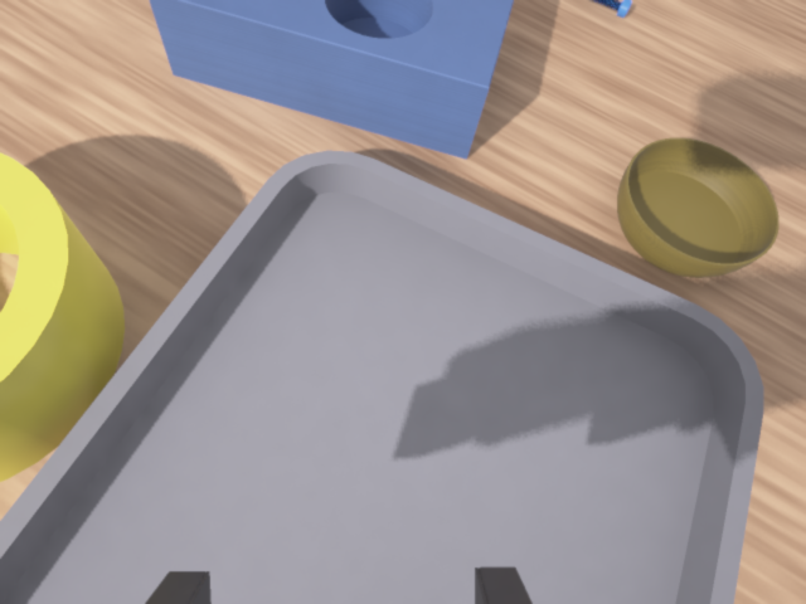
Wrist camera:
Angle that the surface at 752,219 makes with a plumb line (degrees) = 17
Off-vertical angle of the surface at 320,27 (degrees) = 90
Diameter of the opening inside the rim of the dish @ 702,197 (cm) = 6.4
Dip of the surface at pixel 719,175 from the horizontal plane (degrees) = 74
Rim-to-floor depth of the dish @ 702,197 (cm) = 1.7
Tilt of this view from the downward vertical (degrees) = 27
